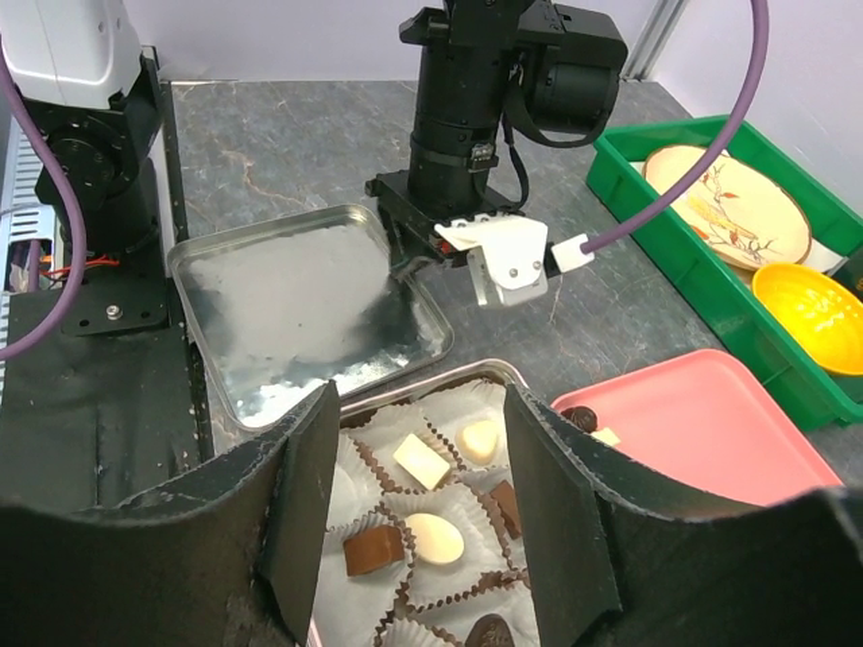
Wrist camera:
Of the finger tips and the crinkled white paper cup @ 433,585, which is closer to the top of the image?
The finger tips are closer to the top edge than the crinkled white paper cup @ 433,585.
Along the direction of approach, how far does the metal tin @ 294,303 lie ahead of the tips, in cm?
It's 21.6cm.
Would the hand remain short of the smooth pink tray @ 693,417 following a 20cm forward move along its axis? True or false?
False.
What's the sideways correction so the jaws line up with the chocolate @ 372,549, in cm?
That's 3.1cm left.
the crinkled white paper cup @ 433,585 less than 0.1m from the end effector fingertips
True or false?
False.
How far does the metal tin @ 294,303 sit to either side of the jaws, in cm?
It comes to 10.8cm left.
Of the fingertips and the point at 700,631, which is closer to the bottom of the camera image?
The point at 700,631 is nearer the bottom of the camera image than the fingertips.
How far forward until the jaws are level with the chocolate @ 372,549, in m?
Looks like 0.018m.
